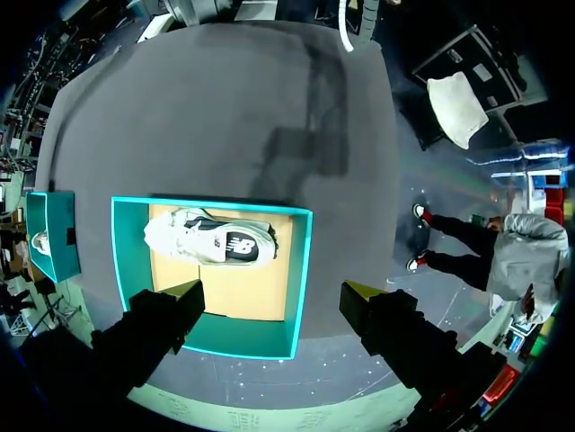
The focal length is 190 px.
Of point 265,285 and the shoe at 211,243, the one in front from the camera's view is the shoe at 211,243.
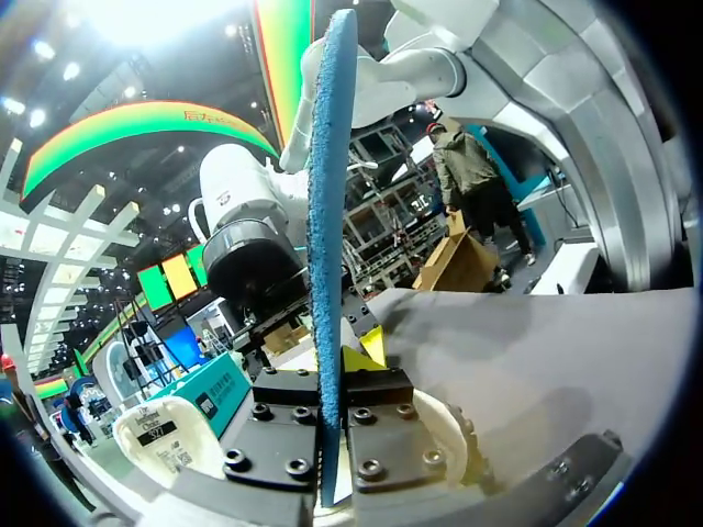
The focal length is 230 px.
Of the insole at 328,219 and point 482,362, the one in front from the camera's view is the insole at 328,219.
